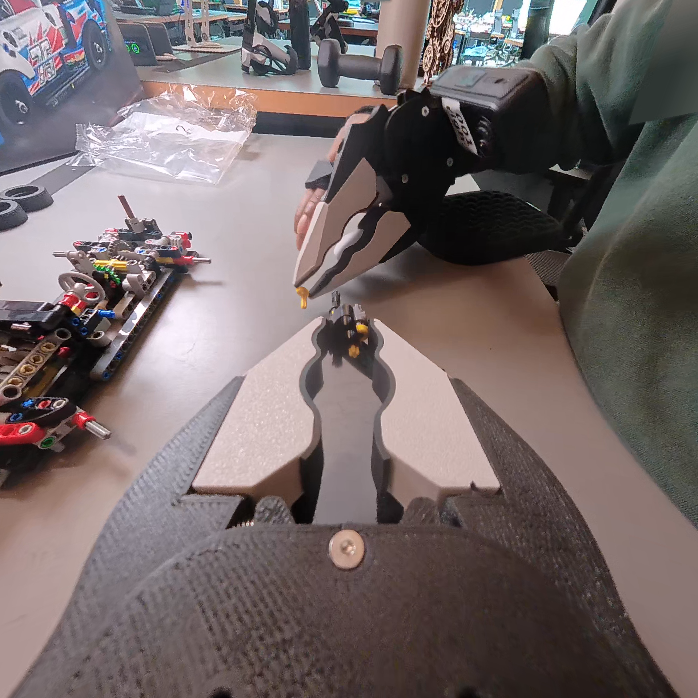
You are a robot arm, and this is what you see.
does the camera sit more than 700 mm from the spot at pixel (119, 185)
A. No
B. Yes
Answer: A
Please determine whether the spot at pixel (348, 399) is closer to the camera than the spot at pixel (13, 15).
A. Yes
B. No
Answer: A
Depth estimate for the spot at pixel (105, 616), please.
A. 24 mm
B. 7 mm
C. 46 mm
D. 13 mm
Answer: C
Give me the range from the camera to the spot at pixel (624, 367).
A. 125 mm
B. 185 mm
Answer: B
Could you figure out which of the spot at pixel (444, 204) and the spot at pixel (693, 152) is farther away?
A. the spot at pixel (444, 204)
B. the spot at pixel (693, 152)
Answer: A
